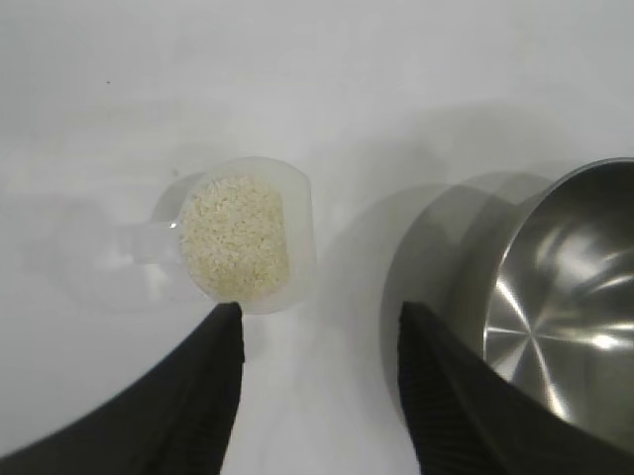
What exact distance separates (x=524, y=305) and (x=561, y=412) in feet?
0.24

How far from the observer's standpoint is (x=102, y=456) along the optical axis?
0.06m

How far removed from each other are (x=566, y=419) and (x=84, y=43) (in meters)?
0.37

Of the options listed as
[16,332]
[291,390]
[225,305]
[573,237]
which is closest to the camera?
[225,305]

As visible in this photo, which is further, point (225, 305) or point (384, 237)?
point (384, 237)

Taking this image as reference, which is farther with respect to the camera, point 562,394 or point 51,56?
point 562,394

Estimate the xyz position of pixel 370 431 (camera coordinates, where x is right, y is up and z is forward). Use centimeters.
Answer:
(2.9, -12.6, 31.1)

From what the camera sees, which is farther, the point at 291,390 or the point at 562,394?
the point at 562,394

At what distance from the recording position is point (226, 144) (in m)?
0.30

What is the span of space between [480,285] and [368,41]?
0.592 ft

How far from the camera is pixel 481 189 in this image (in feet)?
1.18

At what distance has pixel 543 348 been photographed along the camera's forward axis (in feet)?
1.13

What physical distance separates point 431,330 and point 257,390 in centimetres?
20.5

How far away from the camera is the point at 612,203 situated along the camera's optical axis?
315 mm

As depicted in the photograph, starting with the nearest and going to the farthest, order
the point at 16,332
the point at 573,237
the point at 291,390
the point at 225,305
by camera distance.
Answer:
the point at 225,305
the point at 16,332
the point at 291,390
the point at 573,237

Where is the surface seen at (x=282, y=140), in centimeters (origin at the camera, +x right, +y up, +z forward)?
(-2.5, 5.1, 31.1)

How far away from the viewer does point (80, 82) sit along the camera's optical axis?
0.28 meters

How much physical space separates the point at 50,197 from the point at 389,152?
0.658ft

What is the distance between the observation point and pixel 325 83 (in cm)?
32.6

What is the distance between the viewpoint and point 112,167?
0.28m

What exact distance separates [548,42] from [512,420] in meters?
0.39

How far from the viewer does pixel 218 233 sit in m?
0.24

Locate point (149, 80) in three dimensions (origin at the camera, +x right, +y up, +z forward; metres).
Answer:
(-0.097, 0.080, 0.287)
